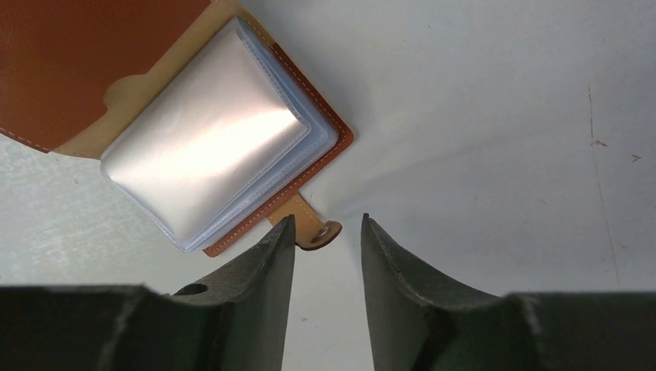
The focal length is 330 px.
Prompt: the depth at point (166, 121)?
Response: 14.1 cm

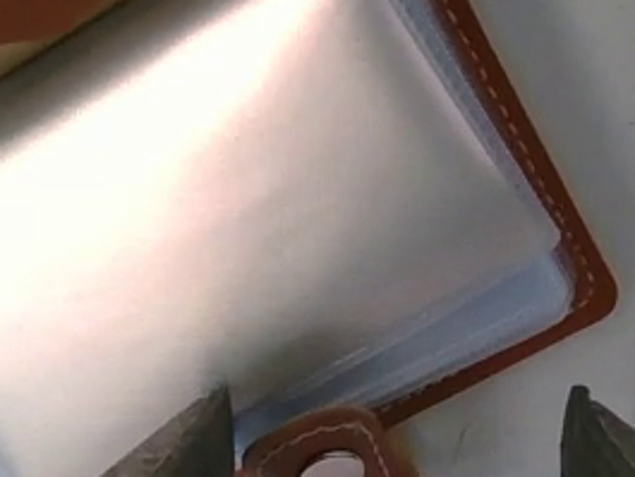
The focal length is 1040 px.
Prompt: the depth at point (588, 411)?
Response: 13.2 cm

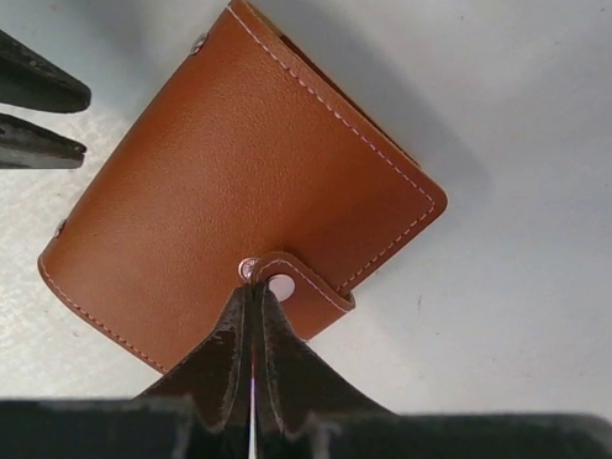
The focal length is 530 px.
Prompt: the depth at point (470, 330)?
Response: 18.7 cm

